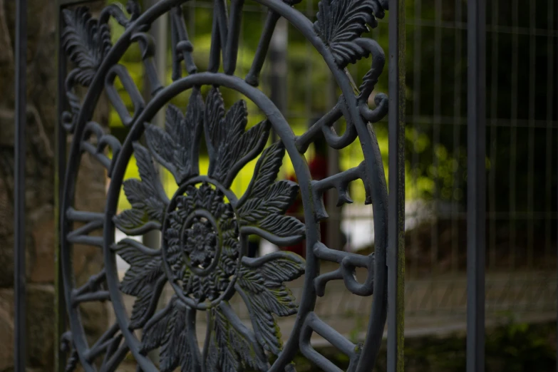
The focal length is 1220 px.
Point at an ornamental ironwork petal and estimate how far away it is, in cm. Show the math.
Pixel: (270, 202)
Edges: (266, 148), (274, 243)
Size in pixels = sqrt((274 - 266)**2 + (243 - 148)**2) = 95 px
True size ~ 13.0 cm
Distance from the camera = focal length * true size / size in pixels = 1220 * 13.0 / 95 = 166.9 cm
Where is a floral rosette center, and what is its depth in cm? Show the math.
Pixel: (200, 243)
Edges: (202, 183), (203, 306)
Size in pixels = sqrt((203 - 202)**2 + (306 - 183)**2) = 123 px
True size ~ 17.6 cm
Distance from the camera = focal length * true size / size in pixels = 1220 * 17.6 / 123 = 174.6 cm
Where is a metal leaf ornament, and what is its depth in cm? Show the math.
Pixel: (209, 239)
Edges: (211, 89), (213, 369)
Size in pixels = sqrt((213 - 211)**2 + (369 - 89)**2) = 280 px
True size ~ 40.0 cm
Distance from the camera = focal length * true size / size in pixels = 1220 * 40.0 / 280 = 174.3 cm
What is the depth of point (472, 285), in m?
1.47
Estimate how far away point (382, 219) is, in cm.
151.3
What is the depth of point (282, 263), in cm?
164.5
